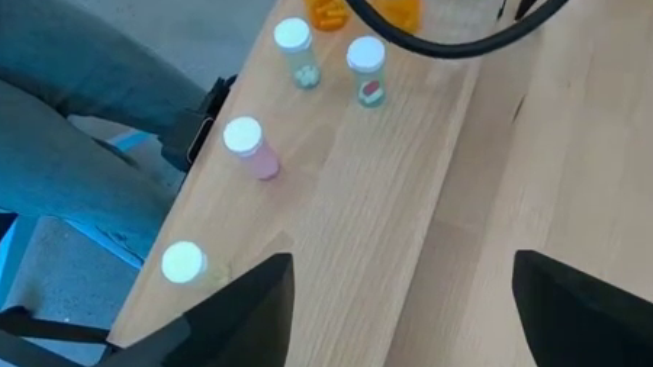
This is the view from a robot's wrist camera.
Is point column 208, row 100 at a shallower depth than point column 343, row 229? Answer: No.
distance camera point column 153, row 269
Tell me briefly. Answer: About 37.0 cm from the camera.
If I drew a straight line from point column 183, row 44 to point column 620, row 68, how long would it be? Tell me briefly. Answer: Close to 136.8 cm.
